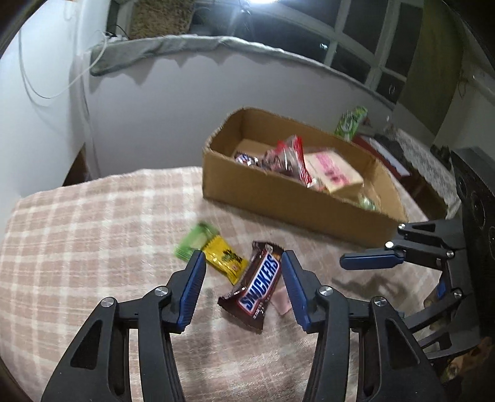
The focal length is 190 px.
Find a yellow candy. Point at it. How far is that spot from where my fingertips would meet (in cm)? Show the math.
Where the fingertips would meet: pixel (243, 255), depth ≈ 13.1 cm
Yellow candy: pixel (220, 256), depth ≈ 16.3 cm
Ahead = object depth − fingertip depth = 16.3 − 13.1 = 3.2 cm
Right of the fingertips ≈ -2.0 cm
Down from the fingertips ≈ 1.0 cm
Distance = √(ahead² + right² + down²) = √(3.2² + (-2.0)² + 1.0²) = 3.9 cm
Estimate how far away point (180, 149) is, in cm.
65.1
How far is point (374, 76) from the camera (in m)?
1.348
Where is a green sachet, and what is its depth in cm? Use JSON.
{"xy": [203, 232], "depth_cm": 18.1}
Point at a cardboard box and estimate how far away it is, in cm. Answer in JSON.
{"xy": [251, 131], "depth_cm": 30.9}
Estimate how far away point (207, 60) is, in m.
0.450
